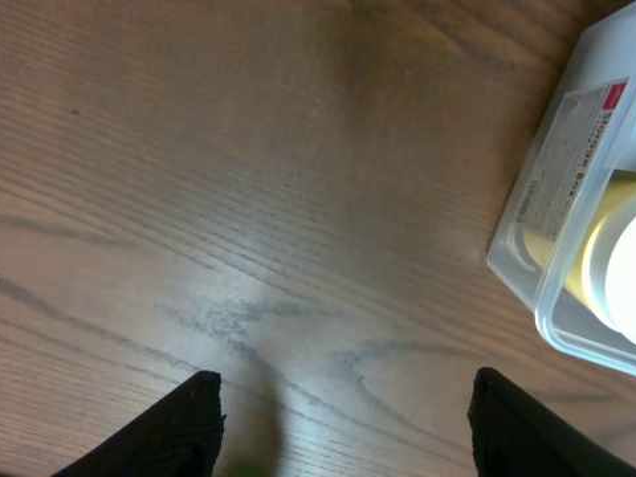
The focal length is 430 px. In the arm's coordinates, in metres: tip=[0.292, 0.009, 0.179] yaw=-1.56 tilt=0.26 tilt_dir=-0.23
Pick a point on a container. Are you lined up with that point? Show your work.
Container: pixel (615, 97)
Where the gripper would land: (316, 231)
Gap right in the picture ≈ 0.134 m
Gap up in the picture ≈ 0.078 m
Picture right, in the arm's axes = (cos(yaw), sin(yaw)) = (cos(-1.56), sin(-1.56)) = (0.011, -1.000)
Picture up, in the arm's axes = (-sin(yaw), cos(yaw)) = (1.000, 0.011)
Move = gap right * picture right + gap up * picture up = 0.134 * (0.011, -1.000) + 0.078 * (1.000, 0.011) = (0.079, -0.133) m
New position = tip + move = (0.292, 0.009) + (0.079, -0.133) = (0.371, -0.124) m
Length of the move = sqrt(0.079^2 + (-0.133)^2) = 0.155 m
Lined up (within 0.02 m)? 0.155 >= 0.02, so no
